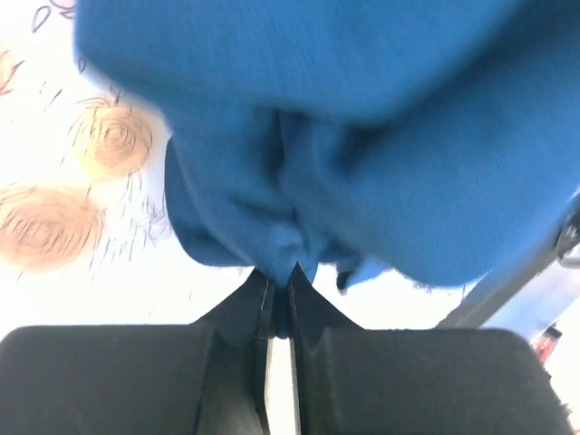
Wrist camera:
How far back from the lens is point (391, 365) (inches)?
Point (391, 365) appears at a camera distance of 1.2 inches.
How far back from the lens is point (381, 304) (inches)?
The depth at point (381, 304) is 11.4 inches.
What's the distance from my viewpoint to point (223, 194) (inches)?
In camera coordinates, point (223, 194) has a depth of 4.4 inches.
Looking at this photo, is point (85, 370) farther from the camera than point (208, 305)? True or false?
False.
